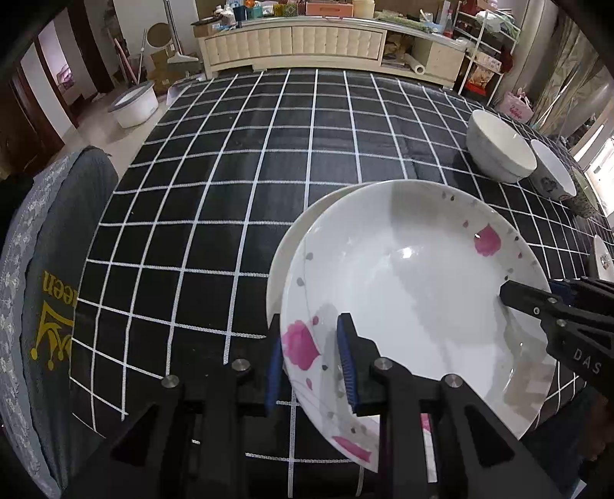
the depth at the spot at x=370, y=157? No need to be exact.
About 9 in from the camera.

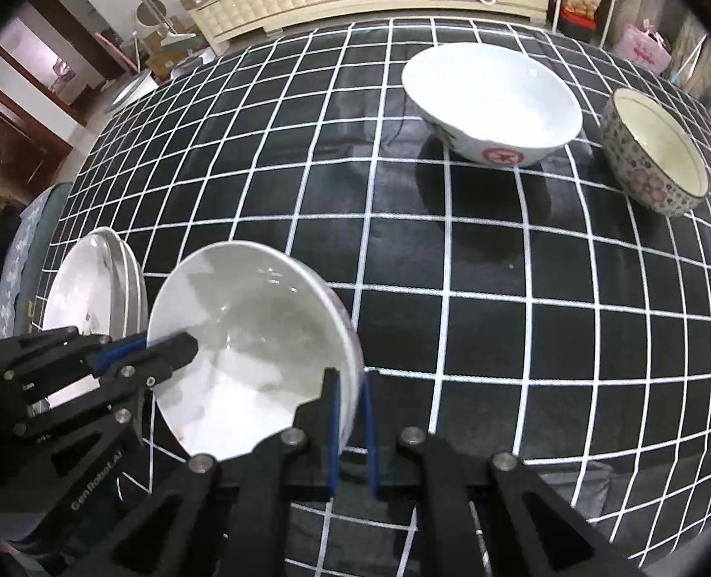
the depth at the spot at x=289, y=161? No need to be exact.
About 9 in from the camera.

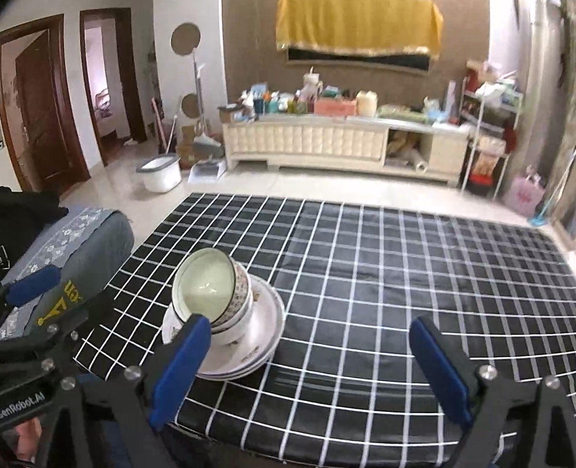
the depth at the spot at x=324, y=46? No need to be exact.
About 59 in from the camera.

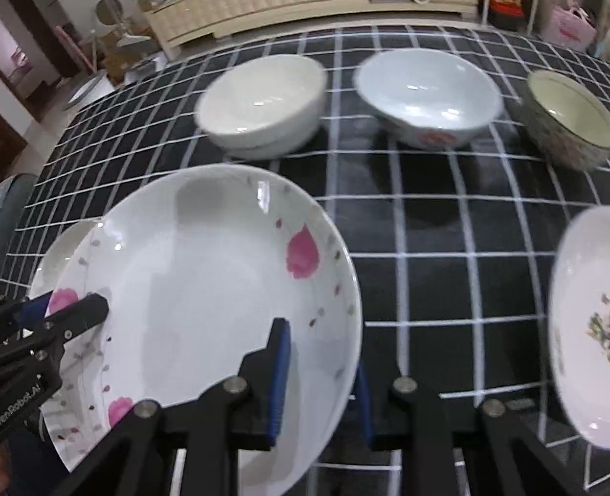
the depth at the spot at x=380, y=44? No need to be exact.
About 12 in from the camera.

